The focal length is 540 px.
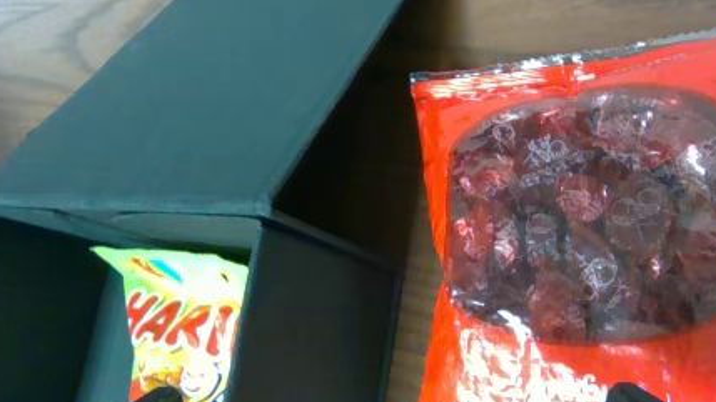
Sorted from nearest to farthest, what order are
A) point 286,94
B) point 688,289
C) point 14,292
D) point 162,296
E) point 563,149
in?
point 688,289 → point 563,149 → point 286,94 → point 162,296 → point 14,292

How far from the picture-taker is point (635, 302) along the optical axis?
142 mm

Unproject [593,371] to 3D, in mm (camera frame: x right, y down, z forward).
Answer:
(64, 47, 142)

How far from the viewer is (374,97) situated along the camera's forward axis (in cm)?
25.1

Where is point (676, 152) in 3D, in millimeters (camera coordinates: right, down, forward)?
(90, -14, 148)

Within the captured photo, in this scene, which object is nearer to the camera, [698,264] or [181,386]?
[698,264]

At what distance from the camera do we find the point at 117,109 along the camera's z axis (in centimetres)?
25.9

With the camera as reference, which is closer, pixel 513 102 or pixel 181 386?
pixel 513 102

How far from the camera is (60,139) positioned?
260 millimetres

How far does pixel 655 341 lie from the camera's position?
13.7cm

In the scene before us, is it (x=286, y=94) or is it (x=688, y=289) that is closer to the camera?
(x=688, y=289)

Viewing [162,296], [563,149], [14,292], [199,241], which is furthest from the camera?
[14,292]

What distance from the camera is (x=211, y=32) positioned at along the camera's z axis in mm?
282

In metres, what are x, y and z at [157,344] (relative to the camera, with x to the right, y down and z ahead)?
(-0.089, 0.064, 0.243)

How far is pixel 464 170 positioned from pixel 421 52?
87 mm

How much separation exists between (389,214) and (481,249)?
0.067 metres

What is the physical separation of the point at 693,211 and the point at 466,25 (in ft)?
0.423

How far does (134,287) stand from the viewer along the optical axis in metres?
0.262

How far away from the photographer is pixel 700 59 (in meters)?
0.155

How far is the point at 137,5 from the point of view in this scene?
0.396m

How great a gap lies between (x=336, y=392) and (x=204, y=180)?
0.277 feet

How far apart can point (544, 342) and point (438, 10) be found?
6.24 inches

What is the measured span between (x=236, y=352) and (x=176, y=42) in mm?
196
